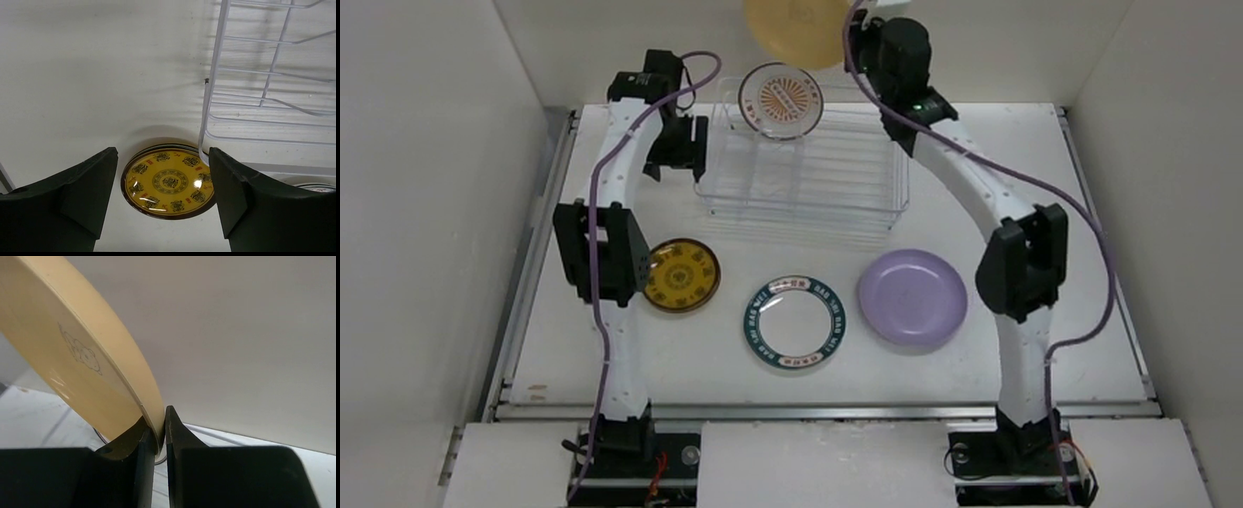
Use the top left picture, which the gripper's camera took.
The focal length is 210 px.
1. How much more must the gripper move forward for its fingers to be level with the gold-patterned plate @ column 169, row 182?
5.3 centimeters
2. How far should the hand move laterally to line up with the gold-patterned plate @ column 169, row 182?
0.6 centimeters right
